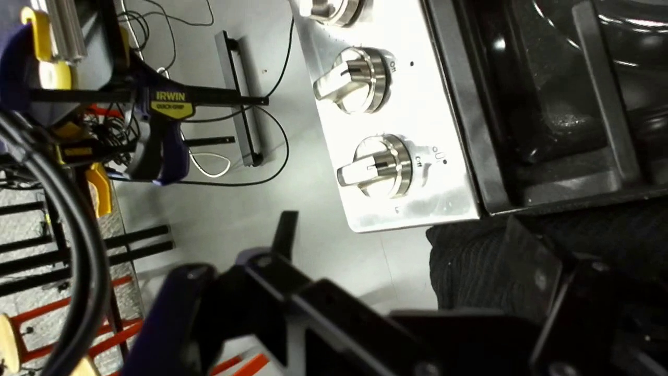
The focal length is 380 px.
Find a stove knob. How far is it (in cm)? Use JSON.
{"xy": [353, 84], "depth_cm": 27.1}
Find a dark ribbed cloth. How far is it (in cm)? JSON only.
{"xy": [618, 233], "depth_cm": 21.9}
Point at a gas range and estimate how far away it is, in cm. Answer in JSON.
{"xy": [404, 179], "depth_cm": 27.8}
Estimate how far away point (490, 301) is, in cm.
27.1
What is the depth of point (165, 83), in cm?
42.3
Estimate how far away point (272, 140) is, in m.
1.707
